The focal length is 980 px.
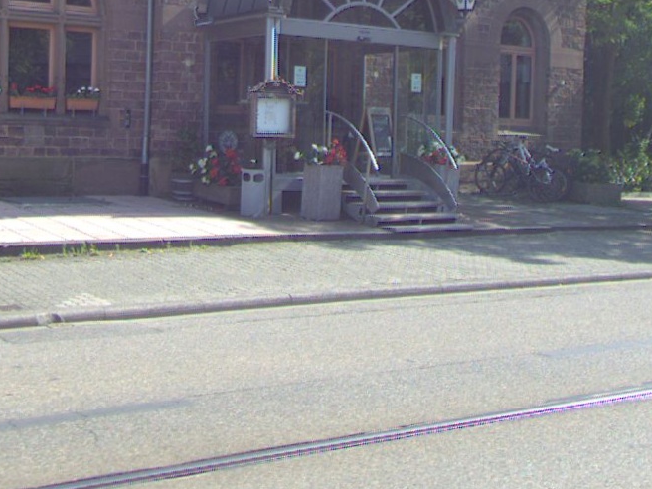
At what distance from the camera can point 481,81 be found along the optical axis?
20.7 metres

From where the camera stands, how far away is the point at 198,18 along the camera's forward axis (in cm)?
1522

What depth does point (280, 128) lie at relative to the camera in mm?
14382

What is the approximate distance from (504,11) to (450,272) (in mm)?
11444

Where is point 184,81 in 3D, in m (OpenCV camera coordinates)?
(-2.32, -2.54, 15.78)

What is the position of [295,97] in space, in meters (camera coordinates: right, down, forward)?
(-0.47, -2.16, 15.04)

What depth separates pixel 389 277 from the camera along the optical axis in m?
10.8

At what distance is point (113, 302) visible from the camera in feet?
28.4

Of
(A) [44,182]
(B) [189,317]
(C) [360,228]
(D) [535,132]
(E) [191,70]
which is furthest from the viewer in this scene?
(D) [535,132]

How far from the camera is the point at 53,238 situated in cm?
1082

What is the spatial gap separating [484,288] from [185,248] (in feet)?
11.1

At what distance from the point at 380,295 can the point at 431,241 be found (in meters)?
3.44

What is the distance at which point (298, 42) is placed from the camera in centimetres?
1736

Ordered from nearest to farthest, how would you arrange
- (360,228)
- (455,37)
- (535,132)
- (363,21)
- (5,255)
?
1. (5,255)
2. (360,228)
3. (363,21)
4. (455,37)
5. (535,132)

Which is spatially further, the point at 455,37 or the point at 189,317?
the point at 455,37

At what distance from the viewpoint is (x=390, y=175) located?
15553mm

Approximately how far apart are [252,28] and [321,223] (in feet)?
9.93

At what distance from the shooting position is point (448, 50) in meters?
20.2

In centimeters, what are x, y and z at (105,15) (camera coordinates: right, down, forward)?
(-353, -352, 1517)

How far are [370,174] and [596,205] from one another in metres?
5.25

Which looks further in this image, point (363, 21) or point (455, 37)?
point (455, 37)

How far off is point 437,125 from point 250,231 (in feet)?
16.8

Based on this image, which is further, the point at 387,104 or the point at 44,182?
the point at 387,104
